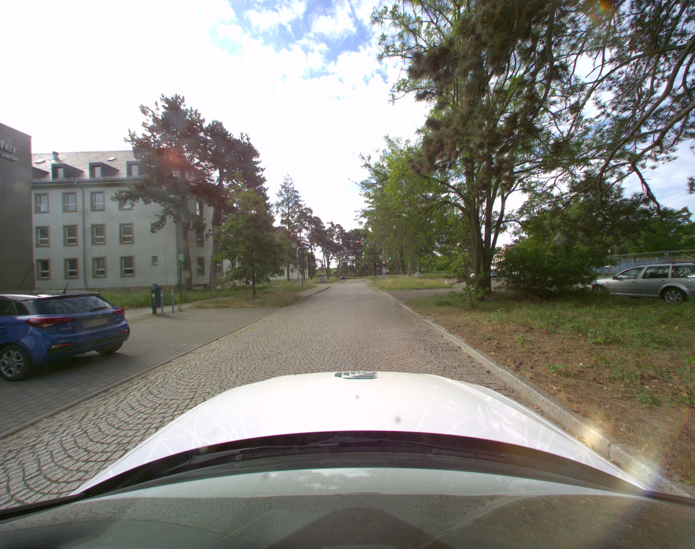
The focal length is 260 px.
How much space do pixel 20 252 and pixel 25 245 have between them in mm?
408

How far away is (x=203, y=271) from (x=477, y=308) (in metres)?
32.3

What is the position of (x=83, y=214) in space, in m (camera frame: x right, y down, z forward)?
(-28.23, -6.06, 27.29)

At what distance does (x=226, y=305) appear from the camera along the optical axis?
14357 millimetres

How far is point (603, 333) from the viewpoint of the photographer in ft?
14.2

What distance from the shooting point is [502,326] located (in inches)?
222

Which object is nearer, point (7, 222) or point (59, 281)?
point (7, 222)

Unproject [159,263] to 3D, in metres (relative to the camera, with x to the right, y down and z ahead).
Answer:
(-20.17, -0.97, 27.15)

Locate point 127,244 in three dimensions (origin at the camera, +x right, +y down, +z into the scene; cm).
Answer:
(-2349, -292, 2721)

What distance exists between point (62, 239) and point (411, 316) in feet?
123

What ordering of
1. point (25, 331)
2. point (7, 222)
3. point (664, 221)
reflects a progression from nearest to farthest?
point (25, 331) < point (664, 221) < point (7, 222)

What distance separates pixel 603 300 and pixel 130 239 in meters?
38.9

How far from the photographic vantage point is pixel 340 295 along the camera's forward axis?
20.0 m

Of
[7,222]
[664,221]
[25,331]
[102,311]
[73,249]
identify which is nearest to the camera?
[25,331]

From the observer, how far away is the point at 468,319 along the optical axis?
22.0ft

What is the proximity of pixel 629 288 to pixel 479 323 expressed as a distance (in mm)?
8745

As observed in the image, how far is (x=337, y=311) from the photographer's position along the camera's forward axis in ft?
36.2

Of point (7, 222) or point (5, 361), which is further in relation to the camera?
point (7, 222)

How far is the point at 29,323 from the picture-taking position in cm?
454

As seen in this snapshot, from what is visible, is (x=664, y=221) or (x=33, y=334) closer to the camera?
(x=33, y=334)

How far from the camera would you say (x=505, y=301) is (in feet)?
34.1

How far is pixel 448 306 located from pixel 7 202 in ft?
76.3

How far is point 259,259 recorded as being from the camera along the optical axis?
16217 millimetres
